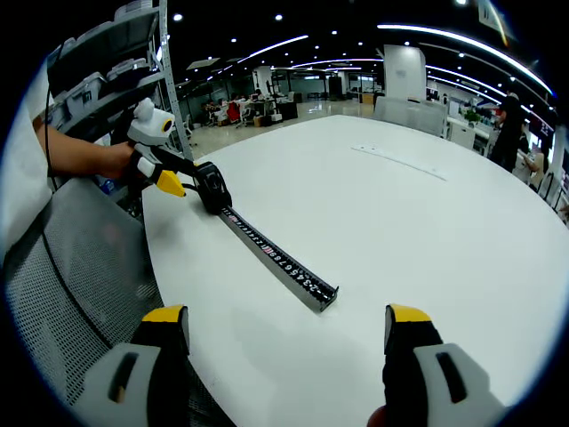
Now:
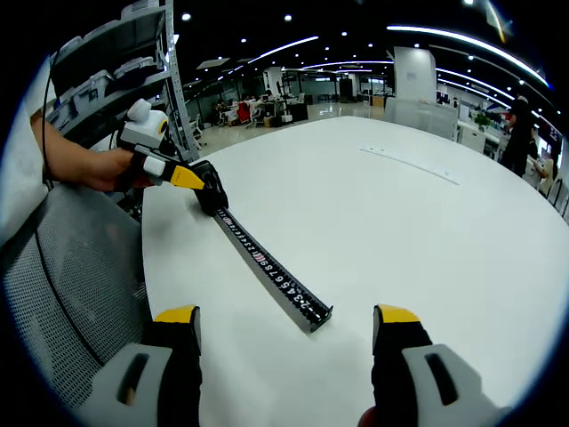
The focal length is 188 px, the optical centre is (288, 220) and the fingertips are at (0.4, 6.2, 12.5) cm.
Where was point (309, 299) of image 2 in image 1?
[317, 283]
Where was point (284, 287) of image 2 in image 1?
[294, 274]
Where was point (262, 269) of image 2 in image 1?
[272, 259]
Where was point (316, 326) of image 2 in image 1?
[324, 306]
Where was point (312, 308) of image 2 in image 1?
[320, 290]
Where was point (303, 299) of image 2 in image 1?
[311, 283]
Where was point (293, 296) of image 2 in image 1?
[302, 281]
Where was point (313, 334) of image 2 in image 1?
[322, 313]
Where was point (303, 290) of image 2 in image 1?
[311, 275]
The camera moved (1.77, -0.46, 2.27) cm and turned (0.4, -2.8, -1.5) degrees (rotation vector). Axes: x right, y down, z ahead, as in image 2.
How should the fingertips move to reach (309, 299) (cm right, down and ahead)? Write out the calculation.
Match in image 1: (317, 283)
Lens distortion: small
With the camera's turn undone = (317, 283) rotated by (-0.4, 2.8, 1.5) degrees = (325, 286)
Disparity in x = 325 - 309 = 16 px
Pixels from centre = 325 - 288 = 37 px
Depth = (focal length × move right - pixels from centre × move ahead) / disparity = (188 × 1.77 - 37 × 2.27) / 16 = (332.76 - 83.99) / 16 = 248.77 / 16 = 15.5 cm
Right of the camera ≈ 1.9 cm
Down from the camera ≈ 7.0 cm
From the fingertips = (right, down, depth) - fingertips = (1.9, 7.0, 15.5) - (0.4, 6.2, 12.5) = (1.5, 0.8, 3.0) cm
Between the fingers? no
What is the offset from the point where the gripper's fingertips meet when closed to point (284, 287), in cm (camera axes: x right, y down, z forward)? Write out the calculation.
Match in image 1: (294, 274)
Lens distortion: small
With the camera's turn undone = (294, 274) rotated by (-0.4, 2.8, 1.5) degrees = (302, 276)
Disparity in x = 302 - 284 = 18 px
Pixels from centre = 302 - 288 = 14 px
Depth = (focal length × move right - pixels from centre × move ahead) / disparity = (188 × 1.77 - 14 × 2.27) / 18 = (332.76 - 31.78) / 18 = 300.98 / 18 = 16.7 cm
Right of the camera ≈ -0.3 cm
Down from the camera ≈ 6.3 cm
From the fingertips = (right, down, depth) - fingertips = (-0.3, 6.3, 16.7) - (0.4, 6.2, 12.5) = (-0.7, 0.1, 4.2) cm
Between the fingers? no
